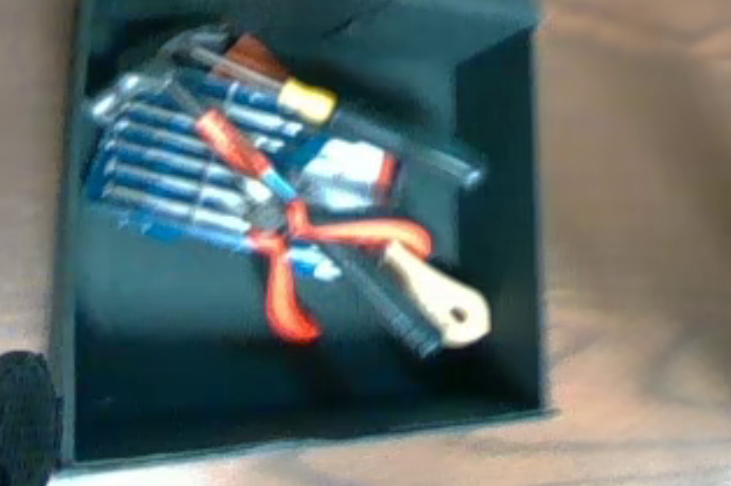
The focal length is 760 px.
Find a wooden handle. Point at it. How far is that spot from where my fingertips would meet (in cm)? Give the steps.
Where the fingertips would meet: pixel (425, 402), depth ≈ 9.5 cm
Wooden handle: pixel (455, 305), depth ≈ 36.1 cm
Forward = object depth - fingertip depth = 36.1 - 9.5 = 26.6 cm
Right of the fingertips ≈ 1.2 cm
Down from the fingertips ≈ 4.8 cm
Distance = sqrt(forward^2 + right^2 + down^2) = sqrt(26.6^2 + 1.2^2 + 4.8^2) = 27.1 cm
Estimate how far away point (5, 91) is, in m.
0.315
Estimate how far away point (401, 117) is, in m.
0.402
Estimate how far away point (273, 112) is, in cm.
33.5
